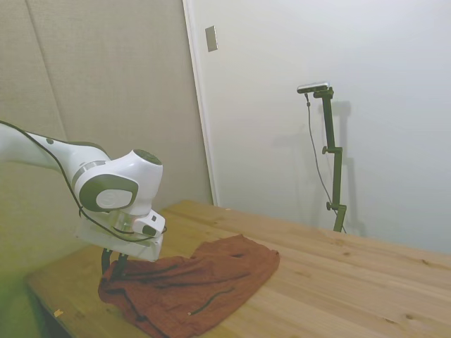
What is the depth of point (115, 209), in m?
0.555
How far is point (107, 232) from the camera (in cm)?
65.3
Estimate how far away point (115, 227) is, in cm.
62.1
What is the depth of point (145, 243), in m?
0.667
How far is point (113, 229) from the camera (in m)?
0.652
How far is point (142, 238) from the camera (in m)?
0.662
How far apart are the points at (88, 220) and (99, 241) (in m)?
0.059
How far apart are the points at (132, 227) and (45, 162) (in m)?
0.220
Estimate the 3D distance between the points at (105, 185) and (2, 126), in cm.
18.2
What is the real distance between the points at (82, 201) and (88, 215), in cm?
12.8
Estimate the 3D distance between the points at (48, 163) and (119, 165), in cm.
14.1
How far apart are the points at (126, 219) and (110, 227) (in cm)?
6.4
